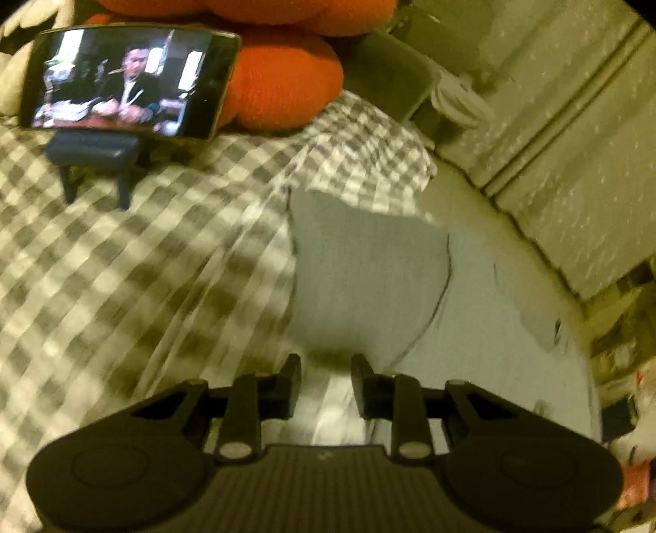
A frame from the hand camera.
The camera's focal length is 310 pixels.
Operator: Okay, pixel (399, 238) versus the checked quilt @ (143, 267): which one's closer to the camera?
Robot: The checked quilt @ (143, 267).
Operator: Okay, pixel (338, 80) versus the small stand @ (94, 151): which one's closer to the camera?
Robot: The small stand @ (94, 151).
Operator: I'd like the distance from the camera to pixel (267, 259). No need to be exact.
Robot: 0.21 m.
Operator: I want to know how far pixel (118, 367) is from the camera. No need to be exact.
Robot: 0.14 m.
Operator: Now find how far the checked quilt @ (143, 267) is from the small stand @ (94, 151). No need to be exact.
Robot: 0.09 m.
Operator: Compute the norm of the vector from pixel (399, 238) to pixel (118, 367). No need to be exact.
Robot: 0.25 m.
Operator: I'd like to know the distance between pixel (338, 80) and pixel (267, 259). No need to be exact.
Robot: 0.28 m.
